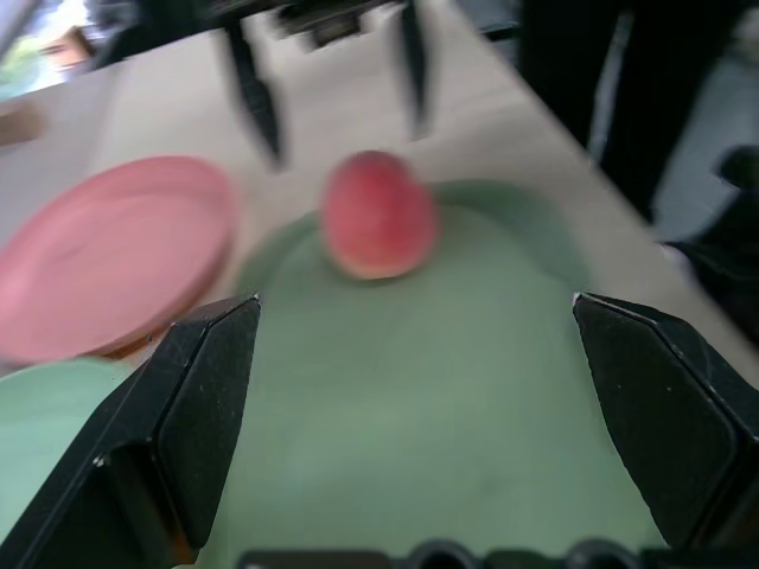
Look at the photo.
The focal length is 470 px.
The estimated depth of the shared peach at (376, 213) from the camera is 23.7 centimetres.
Edge to edge, the shared peach at (376, 213) spans 5.9 centimetres.
